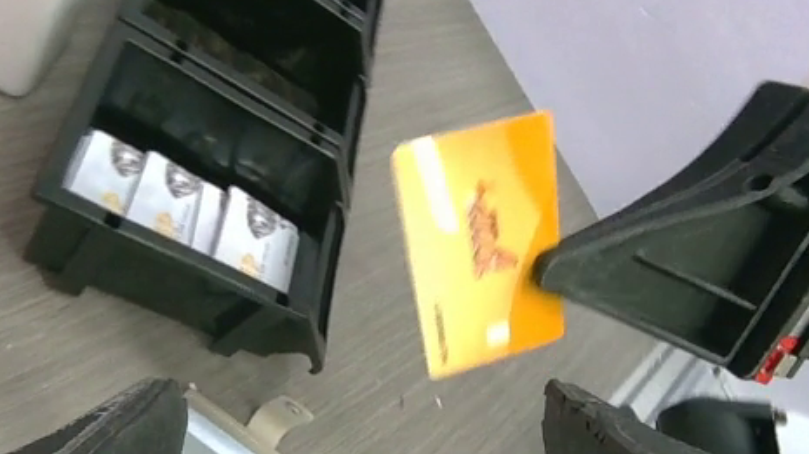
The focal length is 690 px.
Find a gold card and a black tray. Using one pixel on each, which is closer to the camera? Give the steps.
Gold card: pixel (474, 188), depth: about 22.2 cm
Black tray: pixel (84, 242), depth: about 31.4 cm
Compare the depths: 22.2 < 31.4
Closer: gold card
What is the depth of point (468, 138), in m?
0.214
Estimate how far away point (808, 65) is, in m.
0.600
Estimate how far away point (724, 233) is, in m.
0.242
